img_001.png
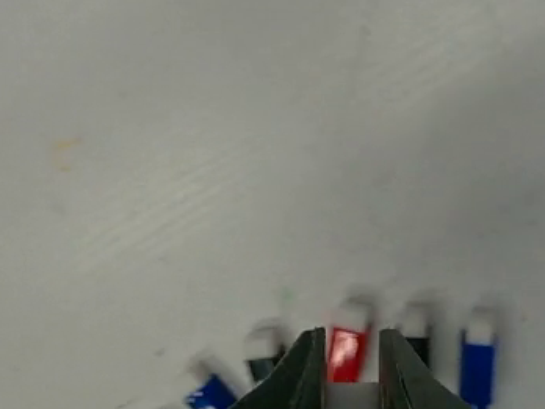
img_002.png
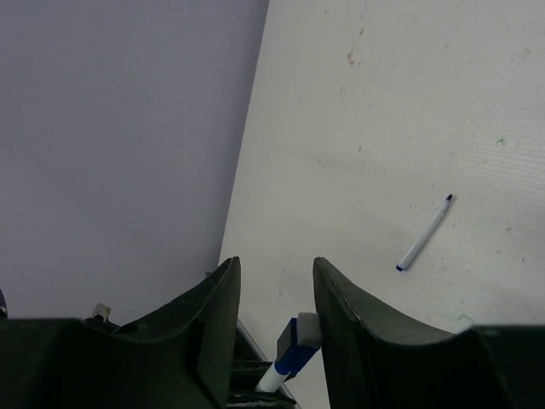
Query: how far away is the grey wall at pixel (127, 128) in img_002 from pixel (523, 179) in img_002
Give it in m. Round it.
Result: 0.61 m
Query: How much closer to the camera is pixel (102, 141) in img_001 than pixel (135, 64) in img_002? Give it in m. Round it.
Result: 0.36 m
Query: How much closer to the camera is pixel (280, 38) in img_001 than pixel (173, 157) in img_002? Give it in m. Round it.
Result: 0.46 m
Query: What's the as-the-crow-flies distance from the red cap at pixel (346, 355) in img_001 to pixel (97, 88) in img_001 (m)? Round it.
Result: 0.13 m
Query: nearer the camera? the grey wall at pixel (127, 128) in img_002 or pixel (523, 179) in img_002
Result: Pixel (523, 179) in img_002
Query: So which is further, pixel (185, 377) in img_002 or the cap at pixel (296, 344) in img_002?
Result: The cap at pixel (296, 344) in img_002
